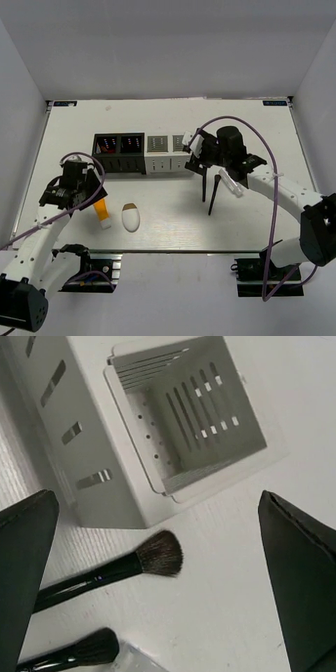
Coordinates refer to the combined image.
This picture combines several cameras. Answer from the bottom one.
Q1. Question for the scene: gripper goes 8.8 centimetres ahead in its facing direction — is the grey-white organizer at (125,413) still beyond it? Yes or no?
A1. no

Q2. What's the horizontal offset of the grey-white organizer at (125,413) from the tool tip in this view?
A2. Roughly 17 millimetres to the left.

